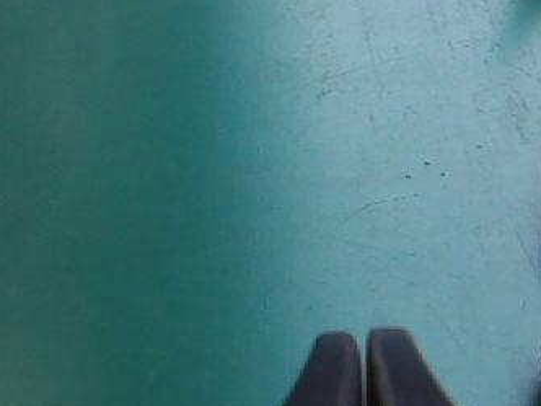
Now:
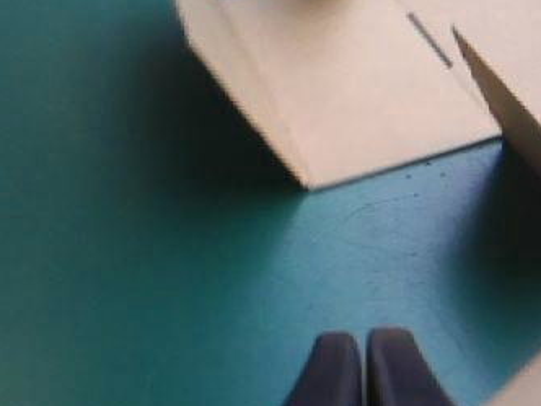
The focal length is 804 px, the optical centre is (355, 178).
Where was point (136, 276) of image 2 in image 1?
[136, 278]
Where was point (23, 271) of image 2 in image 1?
[23, 272]
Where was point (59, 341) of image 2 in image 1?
[59, 343]
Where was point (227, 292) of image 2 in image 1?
[228, 295]
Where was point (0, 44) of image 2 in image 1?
[1, 45]
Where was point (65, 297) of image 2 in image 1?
[66, 299]
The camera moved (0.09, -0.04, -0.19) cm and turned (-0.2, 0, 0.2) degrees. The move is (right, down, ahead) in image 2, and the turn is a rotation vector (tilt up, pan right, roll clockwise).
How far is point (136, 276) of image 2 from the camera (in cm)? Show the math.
Match in image 1: (136, 278)
Lens distortion: small
Corrected for the turn = (136, 278) rotated by (0.2, 0, -0.2) degrees = (136, 276)
Disparity in x = 136 - 136 = 0 px, too small to triangulate
Depth ~ 34.6 cm
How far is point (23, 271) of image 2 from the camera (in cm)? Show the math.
Match in image 1: (23, 272)
Lens distortion: small
Corrected for the turn = (23, 272) rotated by (0.2, 0, -0.2) degrees = (23, 270)
Disparity in y = 270 - 271 = -1 px, too small to triangulate
Depth ~ 34.9 cm
